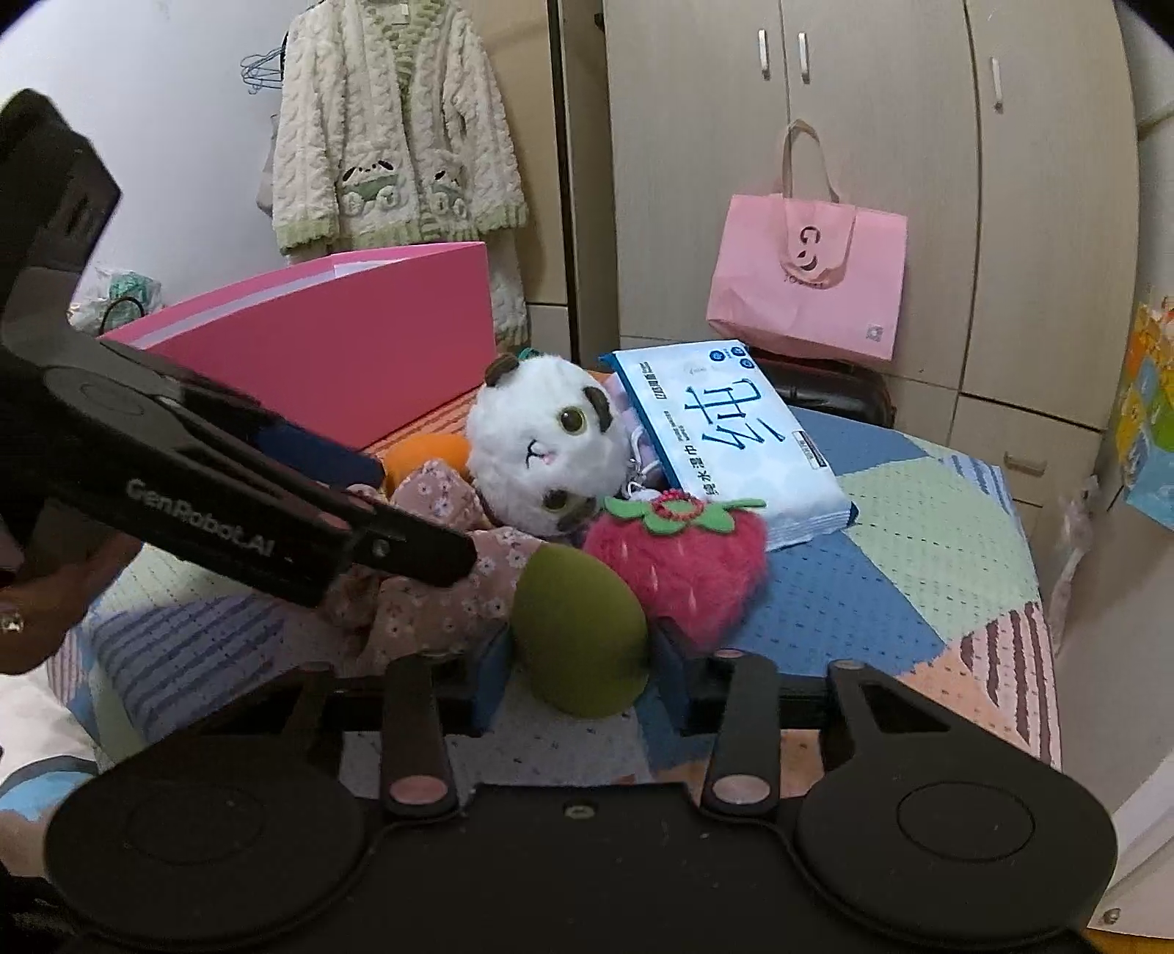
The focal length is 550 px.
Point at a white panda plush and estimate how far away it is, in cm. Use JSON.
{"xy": [547, 448], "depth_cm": 20.5}
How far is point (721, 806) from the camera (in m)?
0.053
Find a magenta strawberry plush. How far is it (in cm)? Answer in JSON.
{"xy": [679, 562], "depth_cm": 16.6}
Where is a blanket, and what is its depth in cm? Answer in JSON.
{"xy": [932, 544], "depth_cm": 21.7}
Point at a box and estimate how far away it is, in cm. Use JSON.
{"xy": [345, 346], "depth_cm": 29.2}
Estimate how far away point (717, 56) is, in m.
0.713
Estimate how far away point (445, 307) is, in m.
0.356
